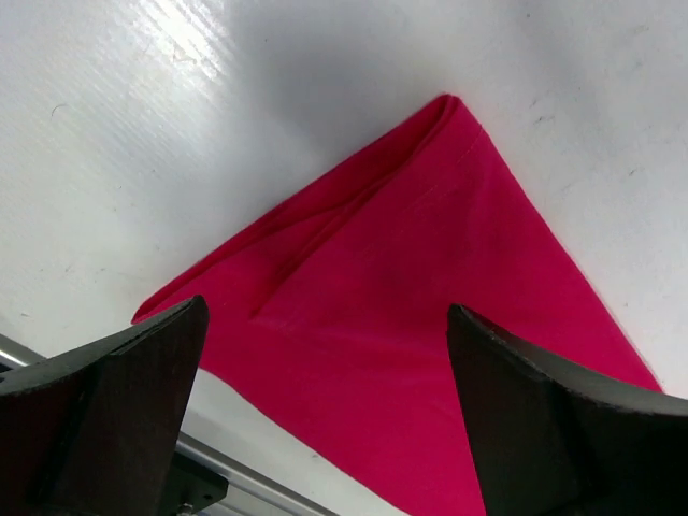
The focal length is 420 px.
point <441, 219> / point <619, 75> distance (cm):
8
point <74, 215> depth (from camera) (cm):
18
point <227, 478> depth estimate (cm):
31
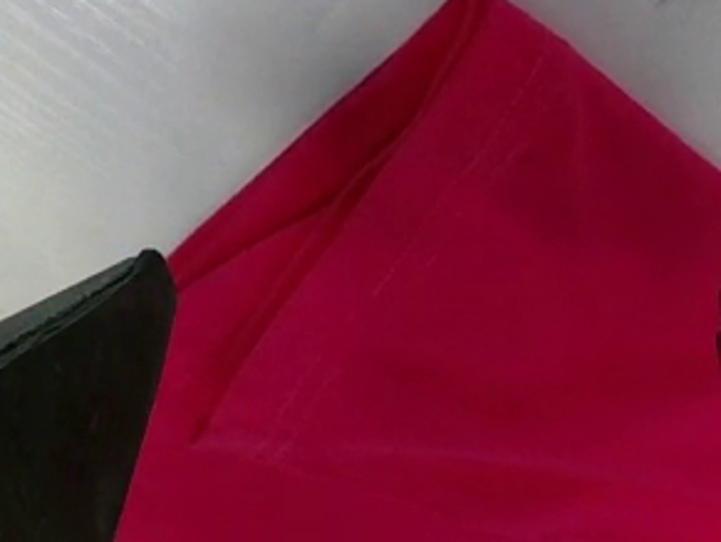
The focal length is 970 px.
point <234, 73> / point <281, 241> distance (cm):
4
point <100, 483> depth (from camera) (cm):
13
point <8, 300> depth estimate (cm):
24
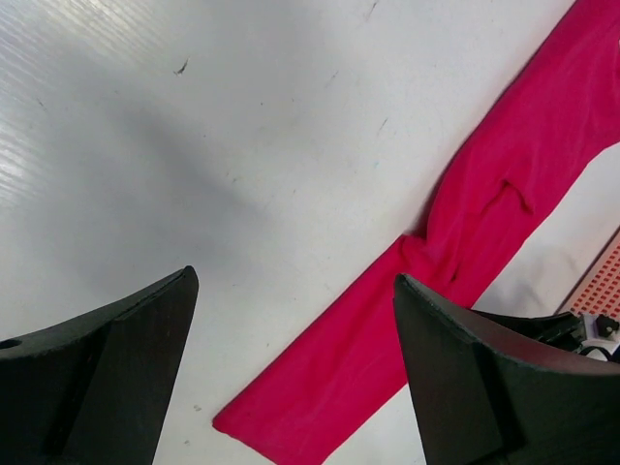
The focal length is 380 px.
point <257, 366> / point <457, 147> distance (cm):
29
point <462, 346> depth (from camera) (cm):
8
point <257, 366> depth estimate (cm):
36
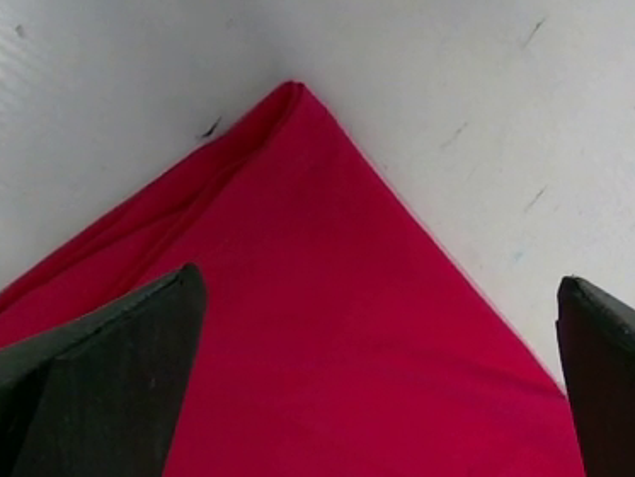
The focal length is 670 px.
point <475, 462> / point <440, 326> distance (cm):
12
point <446, 172> depth (from camera) (cm):
30
point <85, 457> depth estimate (cm):
10
